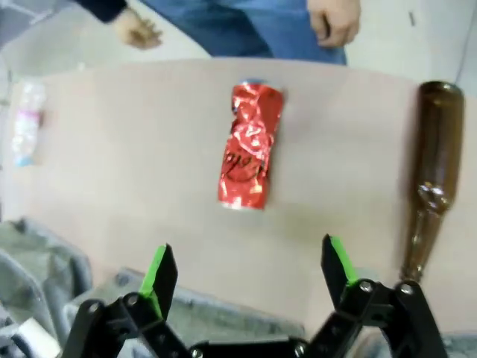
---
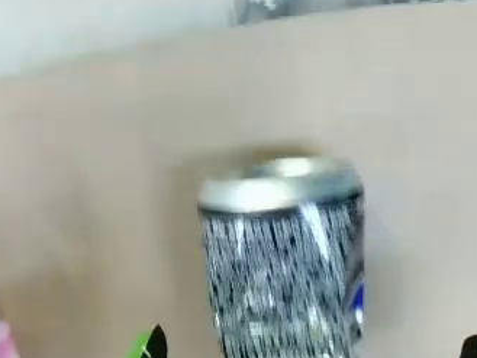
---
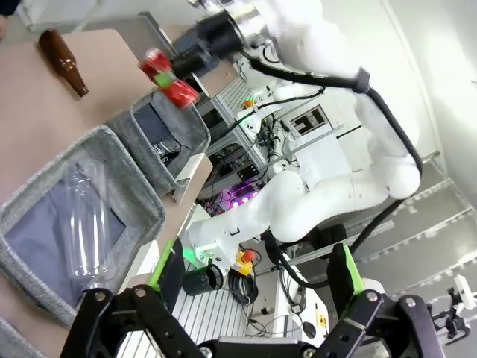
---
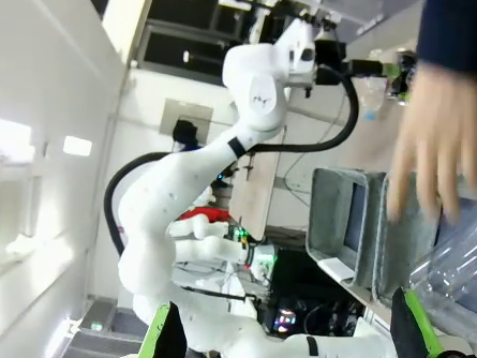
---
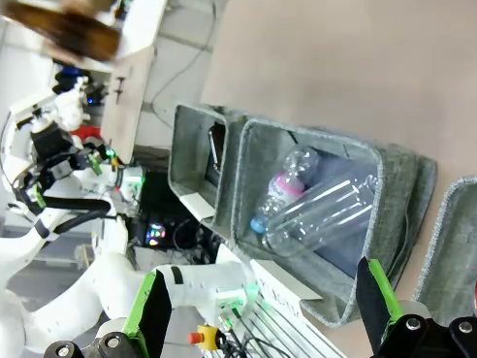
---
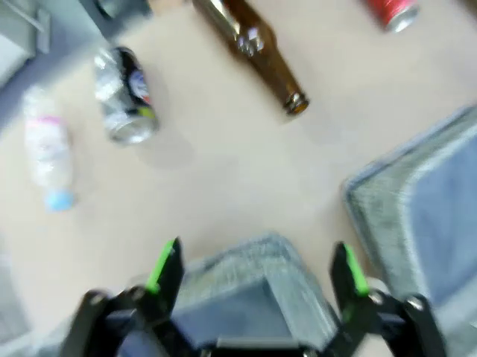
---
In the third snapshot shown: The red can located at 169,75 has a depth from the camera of 15.9 inches.
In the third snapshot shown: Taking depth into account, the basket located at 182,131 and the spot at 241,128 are 43.5 inches apart.
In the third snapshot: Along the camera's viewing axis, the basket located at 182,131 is 30.3 inches out.
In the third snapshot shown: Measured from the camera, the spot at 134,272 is 15.9 inches away.
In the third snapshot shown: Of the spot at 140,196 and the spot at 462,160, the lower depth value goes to the spot at 140,196.
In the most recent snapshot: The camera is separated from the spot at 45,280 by 11.5 inches.
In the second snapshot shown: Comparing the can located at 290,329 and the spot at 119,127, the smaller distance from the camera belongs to the can located at 290,329.
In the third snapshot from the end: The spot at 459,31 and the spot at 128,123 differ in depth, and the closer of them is the spot at 459,31.
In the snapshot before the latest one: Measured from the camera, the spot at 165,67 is 67.7 inches away.
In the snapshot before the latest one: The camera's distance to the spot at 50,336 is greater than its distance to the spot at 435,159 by 12.3 inches.
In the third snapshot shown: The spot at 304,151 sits 76.7 inches from the camera.
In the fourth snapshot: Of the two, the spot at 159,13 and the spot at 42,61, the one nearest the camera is the spot at 42,61.
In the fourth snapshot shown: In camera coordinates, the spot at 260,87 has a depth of 26.3 inches.
